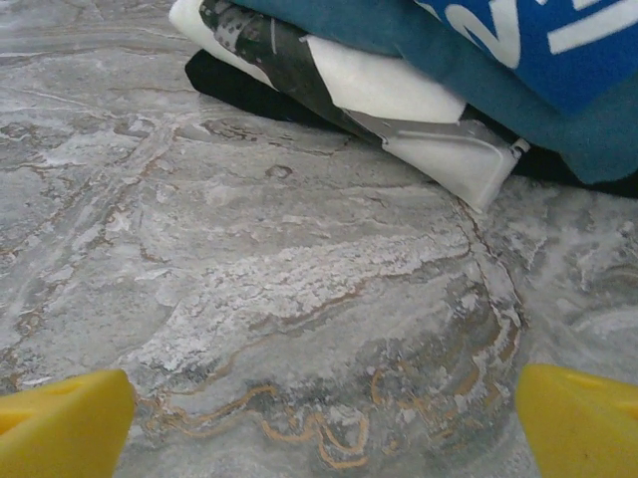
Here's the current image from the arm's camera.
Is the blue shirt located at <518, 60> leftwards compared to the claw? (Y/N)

N

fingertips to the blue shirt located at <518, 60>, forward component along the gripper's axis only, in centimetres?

The along-axis distance from the fingertips to the blue shirt located at <518, 60> works out to 7.5cm.

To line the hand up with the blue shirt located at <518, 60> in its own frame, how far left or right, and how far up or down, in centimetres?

To line the gripper up with the blue shirt located at <518, 60> in its own frame, it should move 6.7cm to the right and 7.1cm up.

